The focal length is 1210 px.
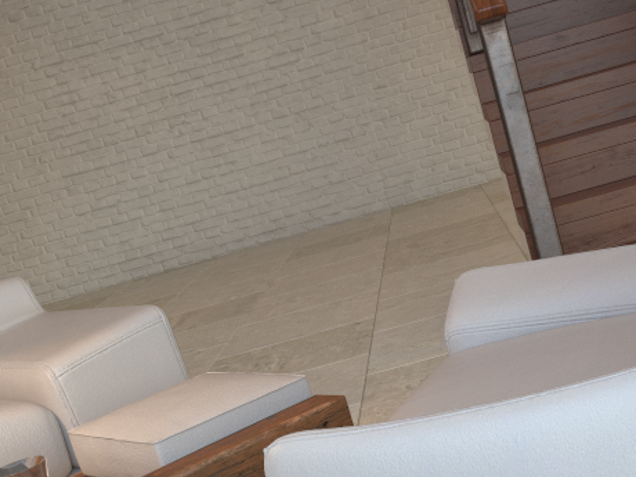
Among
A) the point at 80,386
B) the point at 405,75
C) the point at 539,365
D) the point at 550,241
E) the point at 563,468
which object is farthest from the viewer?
the point at 405,75

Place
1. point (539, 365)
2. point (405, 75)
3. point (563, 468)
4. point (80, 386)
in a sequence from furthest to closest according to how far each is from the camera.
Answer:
point (405, 75) > point (80, 386) > point (539, 365) > point (563, 468)

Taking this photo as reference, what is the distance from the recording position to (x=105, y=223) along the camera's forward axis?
9652mm

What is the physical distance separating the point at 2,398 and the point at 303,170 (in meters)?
6.33

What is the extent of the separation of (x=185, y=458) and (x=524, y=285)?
69cm

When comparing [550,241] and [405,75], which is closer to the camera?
[550,241]

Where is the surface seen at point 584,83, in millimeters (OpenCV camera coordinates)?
(1009, -585, 4581)

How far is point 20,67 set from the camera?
9549mm

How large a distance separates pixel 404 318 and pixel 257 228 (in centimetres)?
480

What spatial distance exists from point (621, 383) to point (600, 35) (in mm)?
3696

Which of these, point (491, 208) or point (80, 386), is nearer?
point (80, 386)

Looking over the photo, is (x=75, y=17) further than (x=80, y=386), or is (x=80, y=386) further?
(x=75, y=17)

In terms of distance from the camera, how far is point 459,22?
16.7ft

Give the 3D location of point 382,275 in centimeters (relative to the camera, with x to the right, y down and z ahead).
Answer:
(33, 19, 618)

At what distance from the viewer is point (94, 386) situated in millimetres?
3034

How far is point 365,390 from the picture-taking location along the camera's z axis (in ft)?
12.6

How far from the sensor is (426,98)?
30.6 feet

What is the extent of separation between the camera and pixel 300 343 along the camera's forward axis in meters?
4.97

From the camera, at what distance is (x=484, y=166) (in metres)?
9.36

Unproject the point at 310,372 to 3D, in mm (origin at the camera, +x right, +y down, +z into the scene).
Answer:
(-27, 485, 4356)

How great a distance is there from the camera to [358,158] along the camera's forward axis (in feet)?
31.0

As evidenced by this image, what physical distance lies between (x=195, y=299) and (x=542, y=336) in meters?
5.47

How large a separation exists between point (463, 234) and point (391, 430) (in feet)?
18.0
